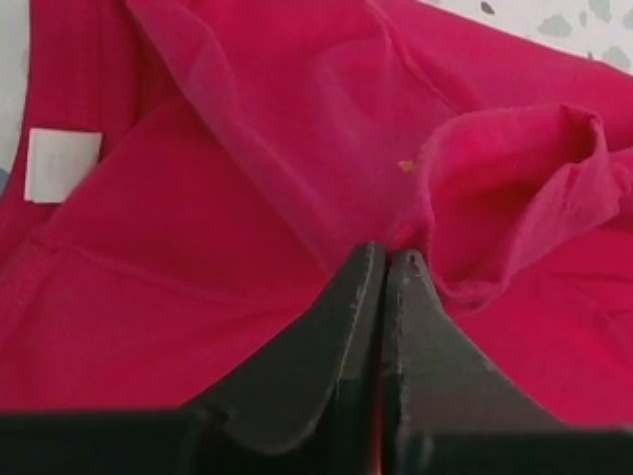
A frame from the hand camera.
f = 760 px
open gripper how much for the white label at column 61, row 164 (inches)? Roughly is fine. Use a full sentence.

The span of the white label at column 61, row 164 from edge to edge is 1 in.

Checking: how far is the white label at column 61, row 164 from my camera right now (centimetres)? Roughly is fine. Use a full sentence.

In this image, the depth of the white label at column 61, row 164 is roughly 27 cm.

